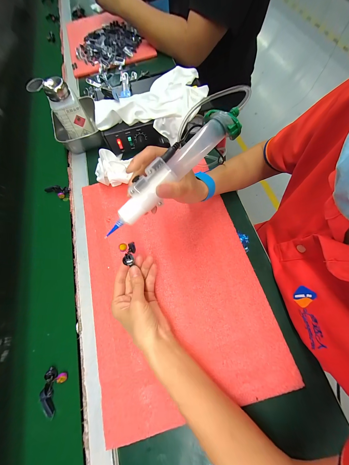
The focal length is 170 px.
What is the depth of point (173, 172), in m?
0.183
